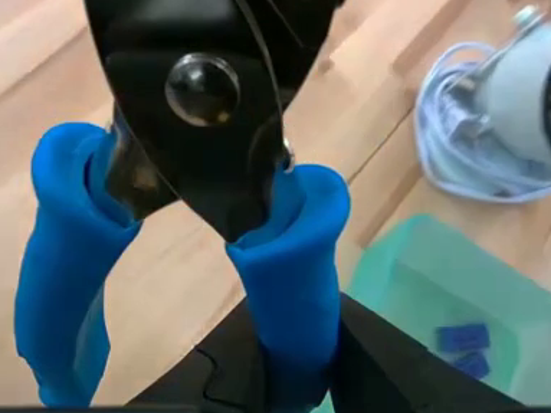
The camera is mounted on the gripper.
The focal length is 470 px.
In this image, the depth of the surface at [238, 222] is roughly 67 mm.
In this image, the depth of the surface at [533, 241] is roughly 442 mm.
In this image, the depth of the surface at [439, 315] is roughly 385 mm.
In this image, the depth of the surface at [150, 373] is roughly 297 mm.
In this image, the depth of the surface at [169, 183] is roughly 64 mm.
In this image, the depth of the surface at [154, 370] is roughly 299 mm.
